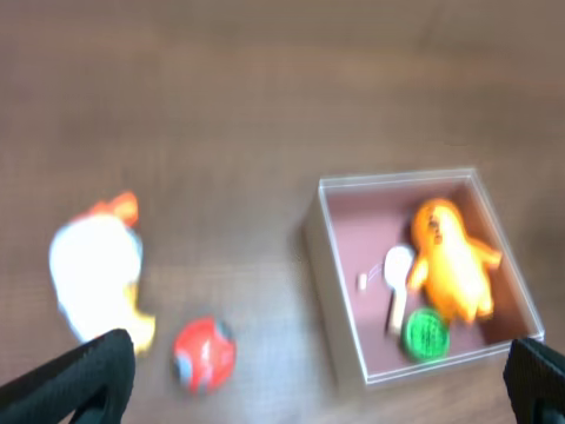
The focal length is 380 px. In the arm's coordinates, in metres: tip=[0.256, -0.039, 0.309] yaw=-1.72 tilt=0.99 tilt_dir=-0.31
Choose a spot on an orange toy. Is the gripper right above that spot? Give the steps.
Orange toy: pixel (454, 257)
Where the gripper would land: (244, 406)
Offset right in the picture ≈ 0.210 m
Offset up in the picture ≈ 0.148 m
Picture right, in the arm's axes = (cos(yaw), sin(yaw)) = (cos(-1.72), sin(-1.72)) = (-0.149, -0.989)
Picture up, in the arm's axes = (-sin(yaw), cos(yaw)) = (0.989, -0.149)
Move = offset right × picture right + offset up × picture up = 0.210 × (-0.149, -0.989) + 0.148 × (0.989, -0.149) = (0.115, -0.230) m
Target = tip + move = (0.256, -0.039) + (0.115, -0.230) = (0.371, -0.269) m
Distance to move = √(0.115² + (-0.230)²) = 0.257 m
Lined up (within 0.02 m)? 0.257 ≥ 0.02, so no
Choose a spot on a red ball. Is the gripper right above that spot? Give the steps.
Red ball: pixel (204, 345)
Where the gripper would land: (244, 406)
Offset right in the picture ≈ -0.042 m
Offset up in the picture ≈ 0.044 m
Picture right, in the arm's axes = (cos(yaw), sin(yaw)) = (cos(-1.72), sin(-1.72)) = (-0.149, -0.989)
Picture up, in the arm's axes = (-sin(yaw), cos(yaw)) = (0.989, -0.149)
Move = offset right × picture right + offset up × picture up = -0.042 × (-0.149, -0.989) + 0.044 × (0.989, -0.149) = (0.050, 0.035) m
Target = tip + move = (0.256, -0.039) + (0.050, 0.035) = (0.306, -0.004) m
Distance to move = √(0.050² + 0.035²) = 0.061 m
Lined up (within 0.02 m)? 0.061 ≥ 0.02, so no
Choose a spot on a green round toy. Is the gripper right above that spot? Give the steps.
Green round toy: pixel (426, 339)
Where the gripper would land: (244, 406)
Offset right in the picture ≈ 0.185 m
Offset up in the picture ≈ 0.066 m
Picture right, in the arm's axes = (cos(yaw), sin(yaw)) = (cos(-1.72), sin(-1.72)) = (-0.149, -0.989)
Picture up, in the arm's axes = (-sin(yaw), cos(yaw)) = (0.989, -0.149)
Move = offset right × picture right + offset up × picture up = 0.185 × (-0.149, -0.989) + 0.066 × (0.989, -0.149) = (0.038, -0.193) m
Target = tip + move = (0.256, -0.039) + (0.038, -0.193) = (0.294, -0.232) m
Distance to move = √(0.038² + (-0.193)²) = 0.197 m
Lined up (within 0.02 m)? 0.197 ≥ 0.02, so no
